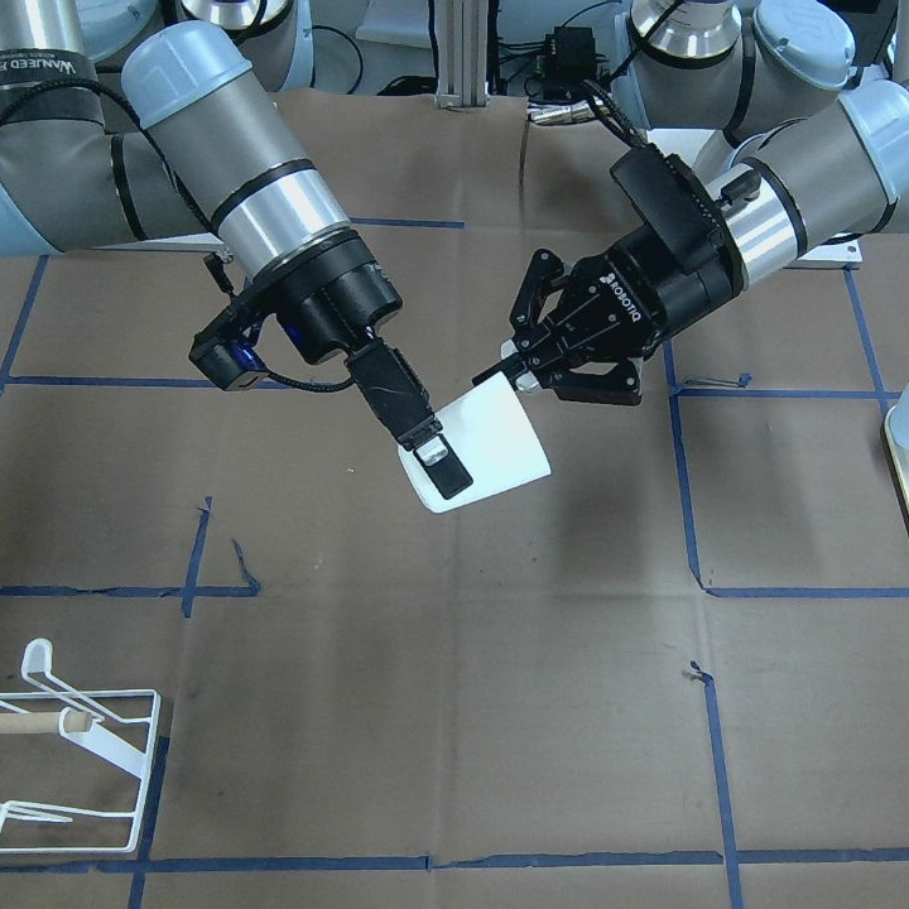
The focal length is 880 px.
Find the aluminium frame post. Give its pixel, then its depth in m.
(463, 27), 1.094 m
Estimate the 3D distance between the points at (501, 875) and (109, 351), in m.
0.686
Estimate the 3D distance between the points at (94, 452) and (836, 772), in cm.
78.6
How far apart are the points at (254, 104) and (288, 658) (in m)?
0.491
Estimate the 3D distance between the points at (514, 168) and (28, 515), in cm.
70.0
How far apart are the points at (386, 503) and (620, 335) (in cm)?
39.6
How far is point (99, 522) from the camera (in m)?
0.870
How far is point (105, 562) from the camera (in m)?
0.852
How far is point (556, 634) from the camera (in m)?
0.835
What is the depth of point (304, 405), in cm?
95.1
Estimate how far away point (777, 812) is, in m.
0.766
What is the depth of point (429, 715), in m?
0.794
